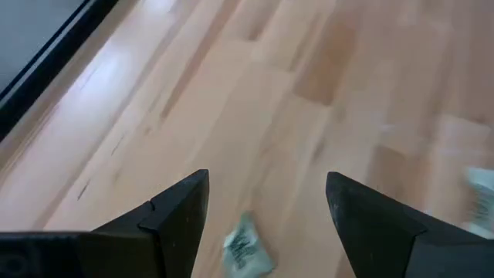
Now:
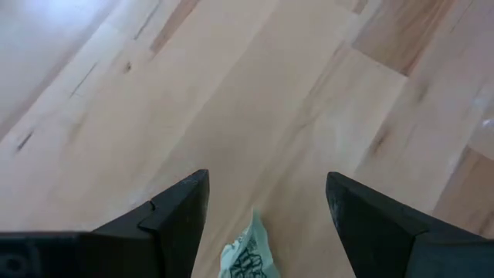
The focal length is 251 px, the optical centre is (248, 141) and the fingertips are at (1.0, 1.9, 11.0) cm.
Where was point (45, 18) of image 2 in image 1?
[91, 108]
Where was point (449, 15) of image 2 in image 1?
[350, 65]
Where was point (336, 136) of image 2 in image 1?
[289, 152]
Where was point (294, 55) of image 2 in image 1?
[255, 105]
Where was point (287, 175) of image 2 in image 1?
[261, 184]
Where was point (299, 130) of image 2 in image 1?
[264, 153]
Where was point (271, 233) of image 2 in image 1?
[256, 222]
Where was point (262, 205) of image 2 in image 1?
[247, 205]
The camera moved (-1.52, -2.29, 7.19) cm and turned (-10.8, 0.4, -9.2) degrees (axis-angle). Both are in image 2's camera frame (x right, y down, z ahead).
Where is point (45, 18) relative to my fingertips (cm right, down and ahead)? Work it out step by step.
In image 1: (91, 108)
Lens distortion: small
Corrected for the turn = (91, 108) rotated by (10.8, -0.4, 9.2) degrees = (92, 31)
Parallax in x = 92 - 45 = 47 px
Pixels from centre = 92 - 248 = -156 px
Depth = (focal length * move right - pixels from centre * move ahead) / parallax = (251 * (-1.52) - (-156) * 7.19) / 47 = (-381.52 - (-1121.64)) / 47 = 740.12 / 47 = 15.7 cm
Right of the camera ~ -12.9 cm
Down from the camera ~ -7.8 cm
Offset = (right, down, depth) - fingertips = (-12.9, -7.8, 15.7) - (1.0, 1.9, 11.0) = (-13.9, -9.7, 4.7) cm
Between the fingers? no
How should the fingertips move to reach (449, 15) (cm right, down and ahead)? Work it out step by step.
In image 1: (350, 65)
Lens distortion: small
Corrected for the turn = (350, 65) rotated by (10.8, -0.4, 9.2) degrees = (371, 29)
Parallax in x = 371 - 449 = -78 px
Pixels from centre = 371 - 248 = 123 px
Depth = (focal length * move right - pixels from centre * move ahead) / parallax = (251 * (-1.52) - 123 * 7.19) / (-78) = (-381.52 - 884.37) / (-78) = -1265.89 / (-78) = 16.2 cm
Right of the camera ~ 13.1 cm
Down from the camera ~ -8.2 cm
Offset = (right, down, depth) - fingertips = (13.1, -8.2, 16.2) - (1.0, 1.9, 11.0) = (12.1, -10.1, 5.2) cm
Between the fingers? no
